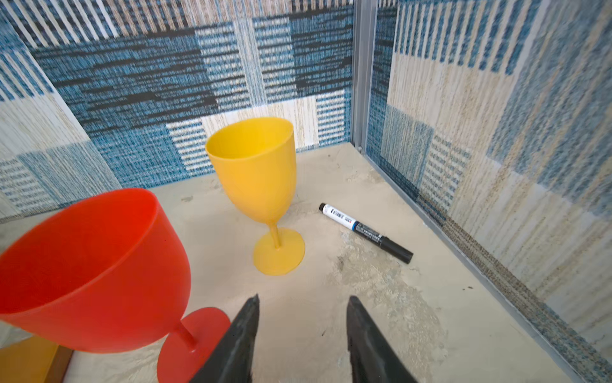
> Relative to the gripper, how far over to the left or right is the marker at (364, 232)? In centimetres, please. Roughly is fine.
9 right
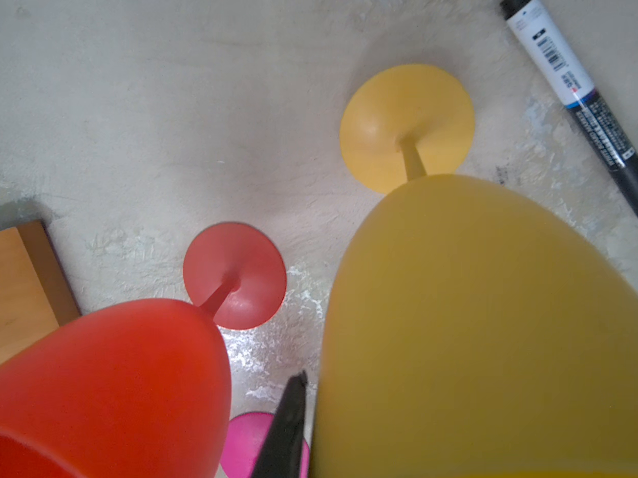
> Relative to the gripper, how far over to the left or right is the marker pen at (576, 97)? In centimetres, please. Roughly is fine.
14 right
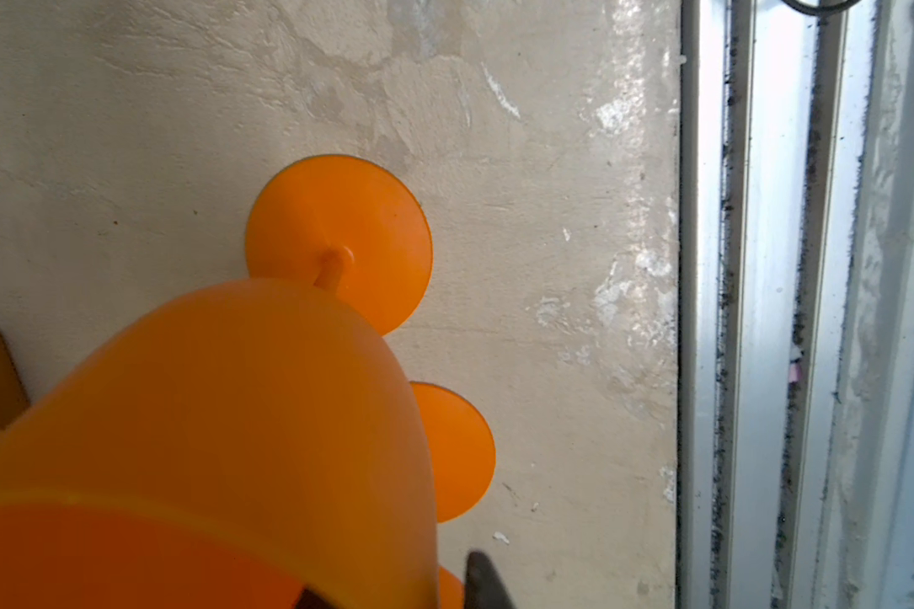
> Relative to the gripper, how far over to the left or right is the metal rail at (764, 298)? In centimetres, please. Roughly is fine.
15 right
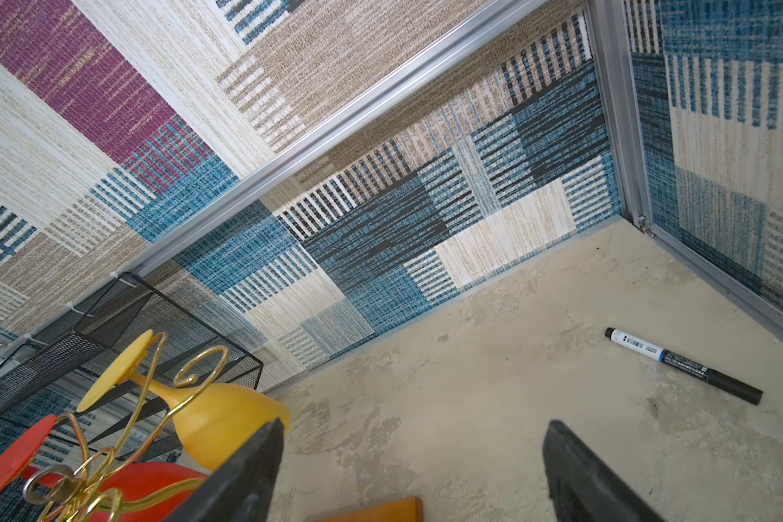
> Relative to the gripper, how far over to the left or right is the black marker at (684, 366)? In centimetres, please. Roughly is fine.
31 right
